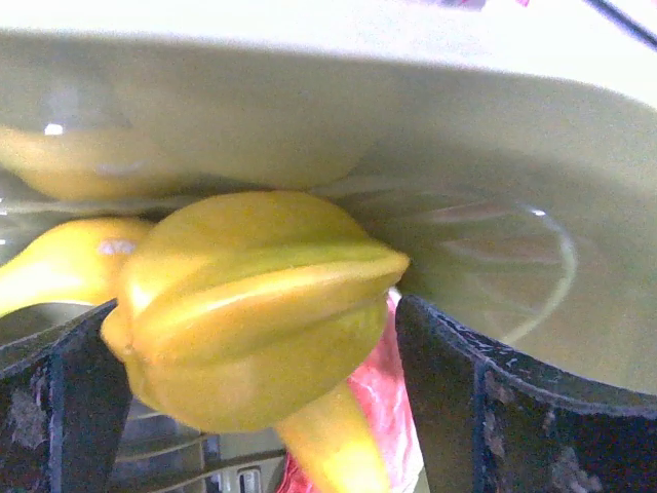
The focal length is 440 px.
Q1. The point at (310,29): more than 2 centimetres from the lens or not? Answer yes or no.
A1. Yes.

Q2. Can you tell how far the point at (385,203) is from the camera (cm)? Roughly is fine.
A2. Roughly 14 centimetres from the viewpoint.

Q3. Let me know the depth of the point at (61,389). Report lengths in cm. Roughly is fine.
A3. The point at (61,389) sits about 9 centimetres away.

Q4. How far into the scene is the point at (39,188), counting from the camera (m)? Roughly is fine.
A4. About 0.12 metres from the camera.

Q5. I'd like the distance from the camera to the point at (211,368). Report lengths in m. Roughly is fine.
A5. Its depth is about 0.10 metres.

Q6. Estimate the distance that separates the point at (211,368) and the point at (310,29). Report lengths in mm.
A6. Approximately 74 millimetres.

